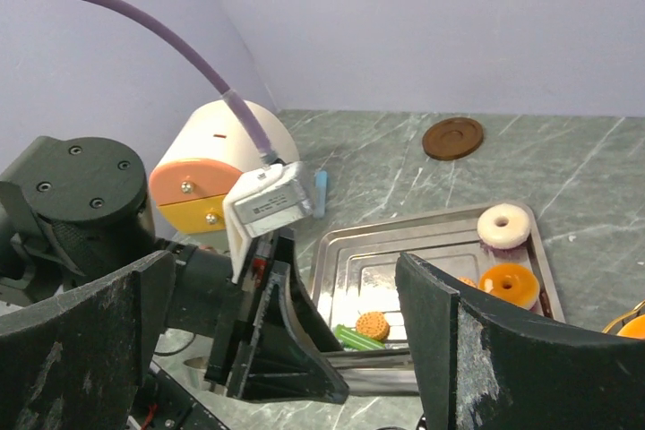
(1) is the dotted orange biscuit seen at (372,326) on the gripper's right side
1. No 2. Yes
Solution: 2
(2) In the approach direction, what's the distance between the fingertips and the orange doughnut seen at (509,282)?
1. 122.1 cm 2. 17.2 cm 3. 33.0 cm 4. 63.5 cm
Solution: 2
(3) Would you need to slide right to line up with the orange doughnut seen at (509,282)?
1. Yes 2. No
Solution: 1
(4) Give the along-axis distance from the fingertip plane to the dotted orange biscuit seen at (372,326).
1. 22.4 cm 2. 15.3 cm
Solution: 2
